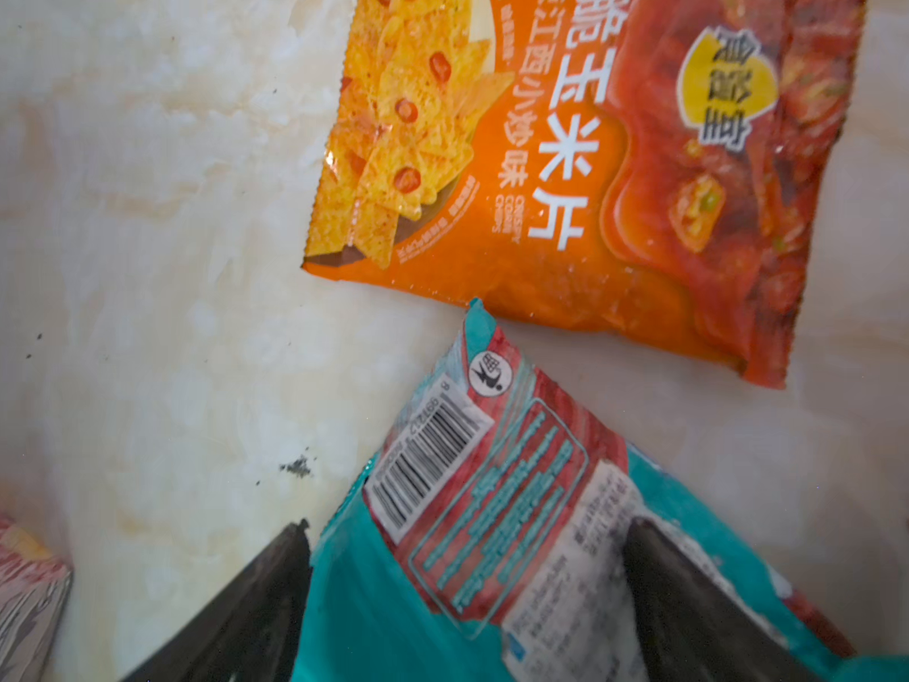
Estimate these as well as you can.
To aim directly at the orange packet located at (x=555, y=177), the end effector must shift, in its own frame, up.
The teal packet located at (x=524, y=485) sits 8.6 centimetres from the camera.
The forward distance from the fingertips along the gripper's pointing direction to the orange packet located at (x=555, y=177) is 5.4 centimetres.
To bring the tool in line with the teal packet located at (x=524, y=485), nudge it right.
